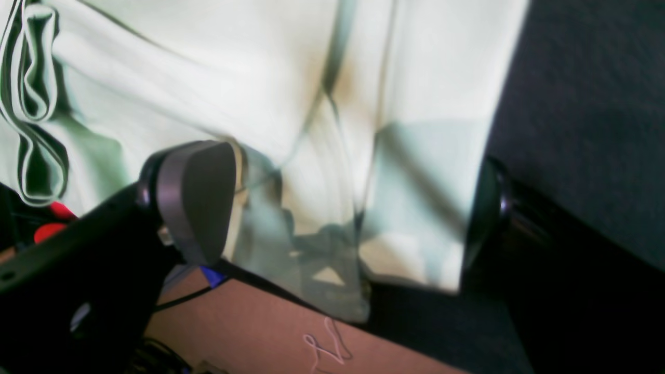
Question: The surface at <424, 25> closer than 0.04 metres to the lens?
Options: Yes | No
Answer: No

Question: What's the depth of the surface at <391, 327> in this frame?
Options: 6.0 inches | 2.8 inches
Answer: 6.0 inches

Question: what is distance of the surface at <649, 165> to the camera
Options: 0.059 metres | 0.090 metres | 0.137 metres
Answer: 0.090 metres

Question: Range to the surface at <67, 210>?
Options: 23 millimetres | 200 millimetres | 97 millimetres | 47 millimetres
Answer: 200 millimetres

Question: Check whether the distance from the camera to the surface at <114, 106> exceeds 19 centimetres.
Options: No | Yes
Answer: No

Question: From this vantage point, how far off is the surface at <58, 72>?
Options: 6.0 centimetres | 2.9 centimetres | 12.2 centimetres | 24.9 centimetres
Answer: 12.2 centimetres

